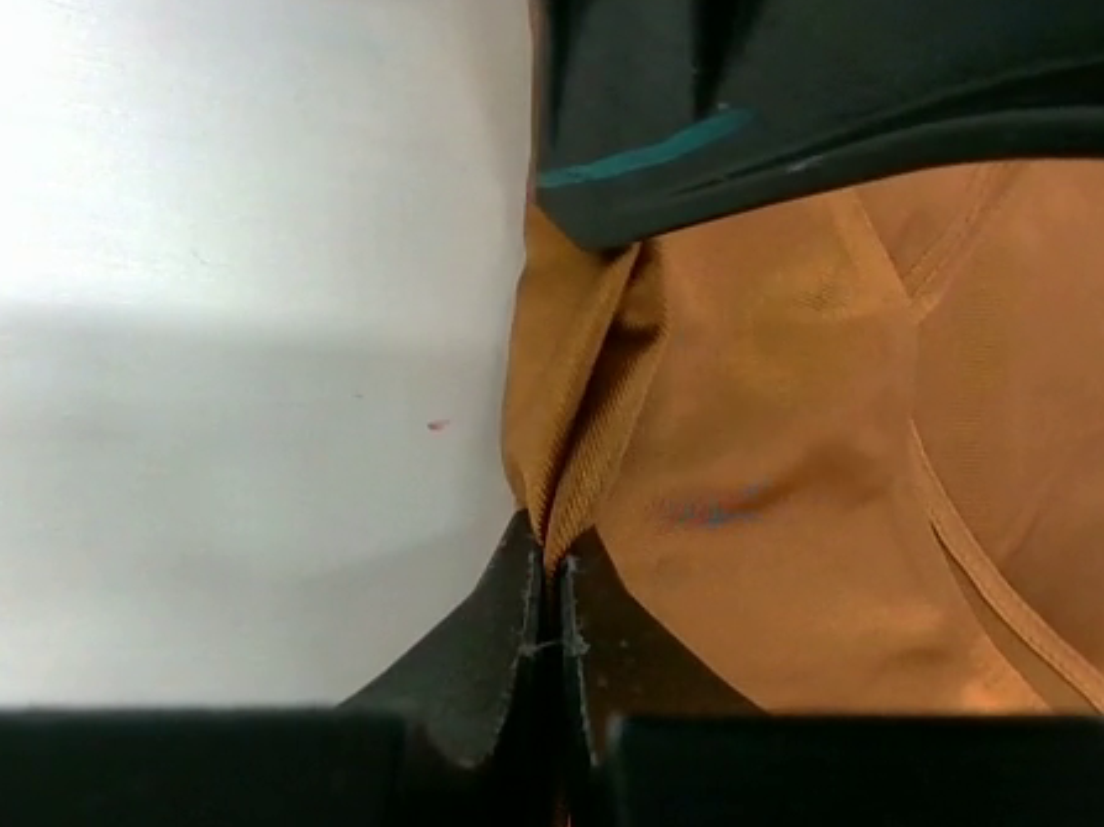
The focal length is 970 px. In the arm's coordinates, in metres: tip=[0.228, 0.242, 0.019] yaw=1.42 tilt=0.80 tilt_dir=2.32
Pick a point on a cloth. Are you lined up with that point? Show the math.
Cloth: at (920, 443)
Spot straight below the gripper: (508, 511)
Offset right in the image ≈ 0.106 m
Offset up in the image ≈ -0.008 m, ignoring height (the point only appears above the landing spot because of the viewpoint)
Image right, in the arm's axes = (cos(yaw), sin(yaw)) = (cos(1.42), sin(1.42)) = (0.150, 0.989)
Image up, in the arm's axes = (-sin(yaw), cos(yaw)) = (-0.989, 0.150)
Move = offset right · image right + offset up · image up = 0.106 · (0.150, 0.989) + (-0.008) · (-0.989, 0.150) = (0.024, 0.104) m
Goal = tip + move = (0.228, 0.242) + (0.024, 0.104) = (0.252, 0.346) m
Length of the move = √(0.024² + 0.104²) = 0.107 m
Lined up (within 0.02 m)? 0.107 ≥ 0.02, so no
